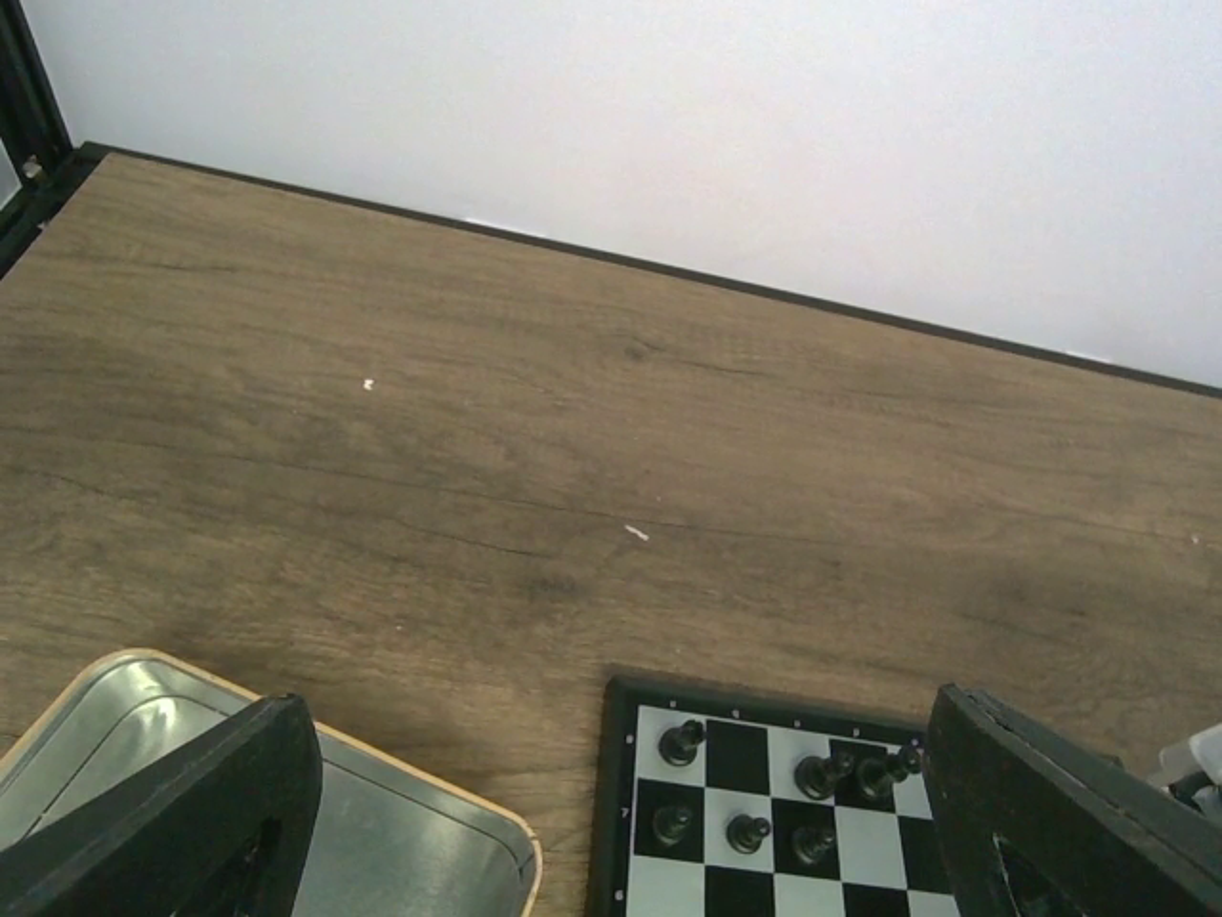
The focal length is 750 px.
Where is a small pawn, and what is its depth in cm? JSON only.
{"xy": [816, 774], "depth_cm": 34.1}
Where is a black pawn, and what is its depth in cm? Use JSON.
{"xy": [680, 740], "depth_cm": 33.0}
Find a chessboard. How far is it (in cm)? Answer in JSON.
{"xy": [745, 807], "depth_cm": 33.5}
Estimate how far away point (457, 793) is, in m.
0.275
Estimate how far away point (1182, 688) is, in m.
0.456
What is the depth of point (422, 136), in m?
0.526
